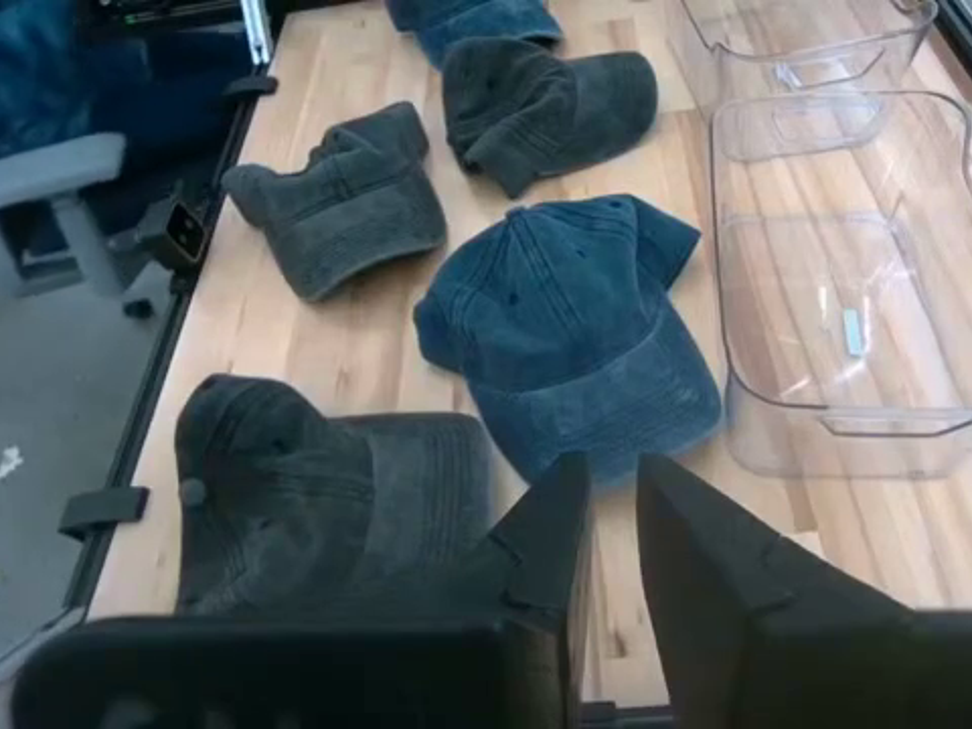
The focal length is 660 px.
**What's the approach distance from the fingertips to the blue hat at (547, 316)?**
~320 millimeters

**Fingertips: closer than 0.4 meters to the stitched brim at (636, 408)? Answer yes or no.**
yes

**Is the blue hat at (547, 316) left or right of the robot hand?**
left

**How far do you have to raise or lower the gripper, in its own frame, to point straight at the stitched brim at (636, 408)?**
113 millimeters down

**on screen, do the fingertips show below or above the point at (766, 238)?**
below

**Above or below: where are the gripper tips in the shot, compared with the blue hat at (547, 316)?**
below

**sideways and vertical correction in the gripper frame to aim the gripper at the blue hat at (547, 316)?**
18 millimeters left and 65 millimeters down

